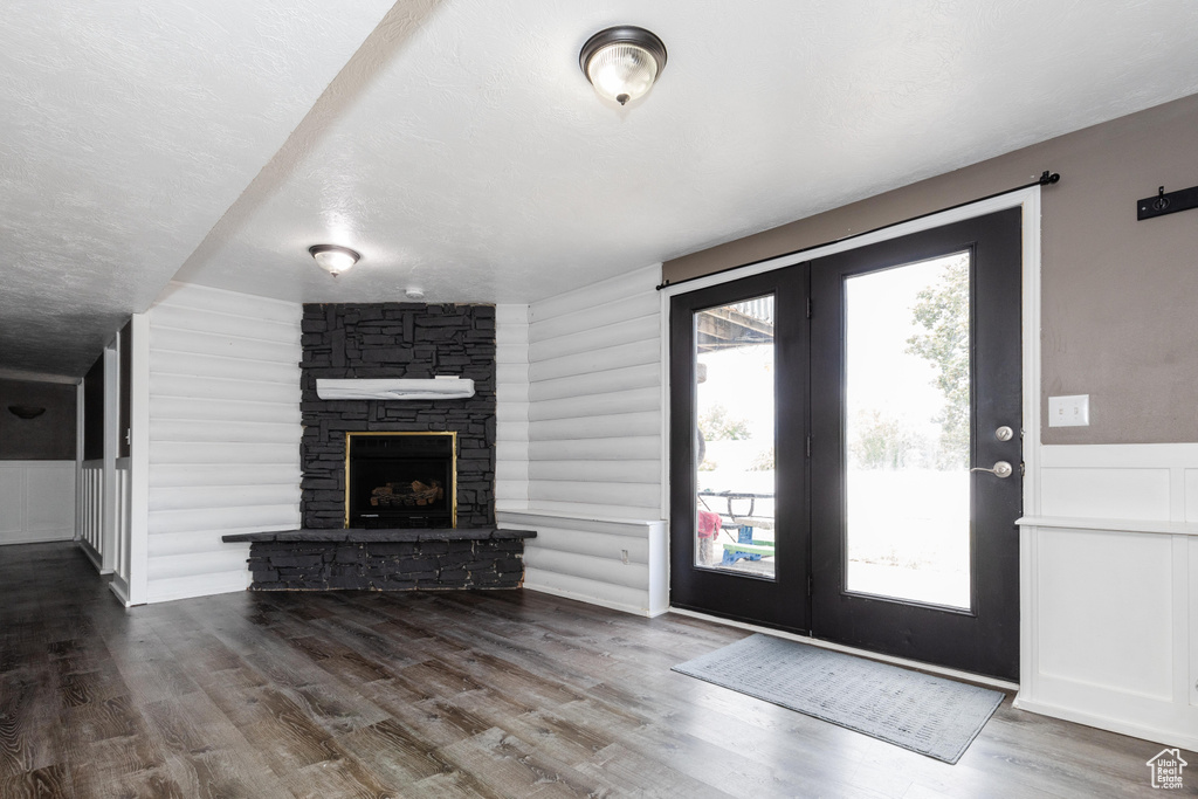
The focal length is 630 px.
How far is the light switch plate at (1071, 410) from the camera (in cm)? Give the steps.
Edges: (1048, 410), (1089, 410)
Real span ~ 17.5 cm
Span in pixels = 1089 - 1048 = 41 px
Distance = focal length * real span / span in pixels = 630 * 17.5 / 41 = 268.9 cm
